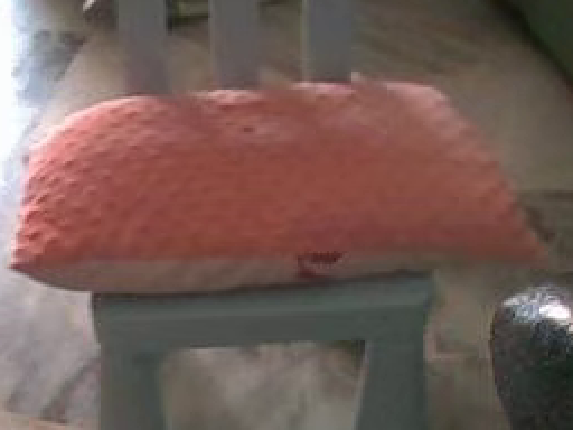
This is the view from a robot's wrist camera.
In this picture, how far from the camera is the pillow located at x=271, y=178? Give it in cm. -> Estimated at 77.4 centimetres.
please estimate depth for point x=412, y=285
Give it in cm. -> Its depth is about 77.4 centimetres.
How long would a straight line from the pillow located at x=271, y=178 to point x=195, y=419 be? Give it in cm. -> It comes to 36.6 centimetres.
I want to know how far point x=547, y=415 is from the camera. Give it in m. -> It's about 0.095 metres away.
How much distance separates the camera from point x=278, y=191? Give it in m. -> Looks like 0.766 metres.
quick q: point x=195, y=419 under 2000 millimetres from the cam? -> yes
